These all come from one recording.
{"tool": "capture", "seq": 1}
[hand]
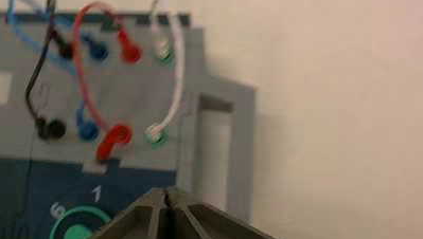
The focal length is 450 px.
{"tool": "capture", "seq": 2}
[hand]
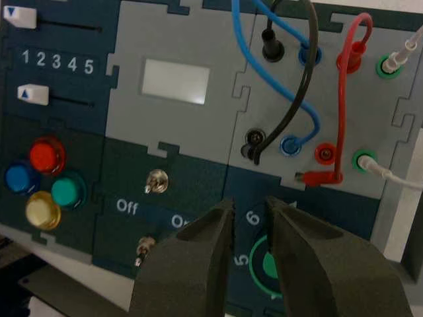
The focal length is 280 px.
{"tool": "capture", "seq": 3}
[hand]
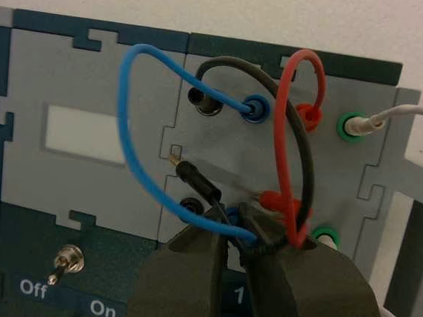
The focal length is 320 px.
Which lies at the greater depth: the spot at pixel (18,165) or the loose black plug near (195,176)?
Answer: the spot at pixel (18,165)
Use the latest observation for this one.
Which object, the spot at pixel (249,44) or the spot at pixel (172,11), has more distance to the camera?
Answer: the spot at pixel (172,11)
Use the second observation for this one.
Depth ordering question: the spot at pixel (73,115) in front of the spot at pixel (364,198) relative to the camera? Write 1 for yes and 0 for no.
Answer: 0
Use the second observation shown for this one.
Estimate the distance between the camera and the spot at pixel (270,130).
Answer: 18 cm
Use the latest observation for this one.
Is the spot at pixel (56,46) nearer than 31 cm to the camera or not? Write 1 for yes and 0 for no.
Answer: 1
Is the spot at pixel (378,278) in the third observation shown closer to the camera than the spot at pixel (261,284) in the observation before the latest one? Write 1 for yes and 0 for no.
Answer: 0
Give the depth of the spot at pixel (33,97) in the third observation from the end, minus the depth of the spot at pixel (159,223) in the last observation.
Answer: 13 cm
